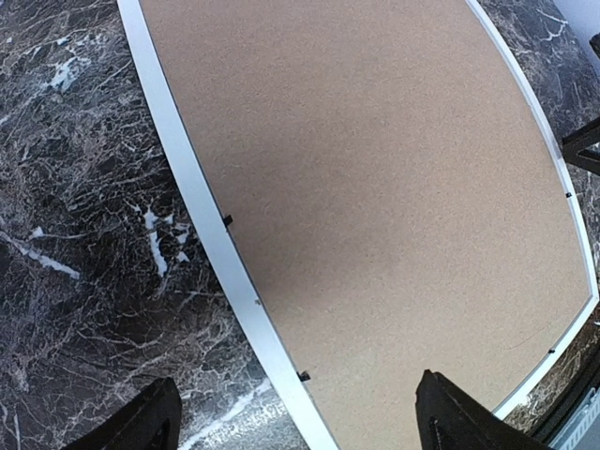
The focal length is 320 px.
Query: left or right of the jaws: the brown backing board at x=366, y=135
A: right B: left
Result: A
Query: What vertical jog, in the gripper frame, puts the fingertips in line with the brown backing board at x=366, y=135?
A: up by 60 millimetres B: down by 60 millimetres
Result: A
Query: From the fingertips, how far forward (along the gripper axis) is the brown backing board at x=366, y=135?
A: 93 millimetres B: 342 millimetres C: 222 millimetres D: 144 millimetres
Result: D
